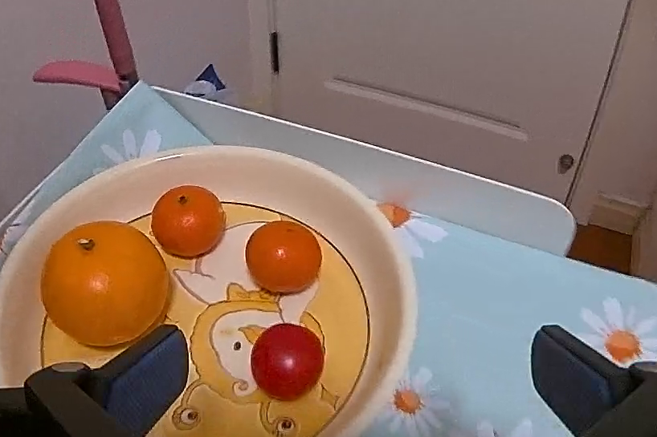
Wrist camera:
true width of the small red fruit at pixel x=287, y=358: 0.031 meters
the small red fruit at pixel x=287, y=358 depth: 0.242 meters
